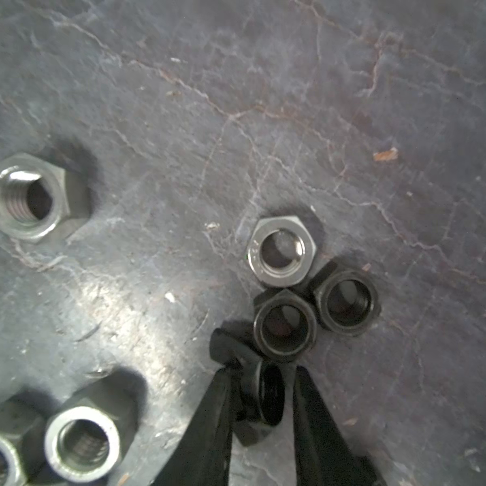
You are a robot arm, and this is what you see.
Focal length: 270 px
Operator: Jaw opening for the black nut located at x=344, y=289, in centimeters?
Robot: 2.0 cm
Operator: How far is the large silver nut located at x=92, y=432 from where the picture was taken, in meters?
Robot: 0.097 m
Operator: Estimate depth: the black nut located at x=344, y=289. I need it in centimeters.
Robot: 9.6 cm
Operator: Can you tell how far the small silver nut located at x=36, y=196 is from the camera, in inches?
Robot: 3.6 in
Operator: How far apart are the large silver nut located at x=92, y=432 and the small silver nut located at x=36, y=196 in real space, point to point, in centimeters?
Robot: 8.0 cm
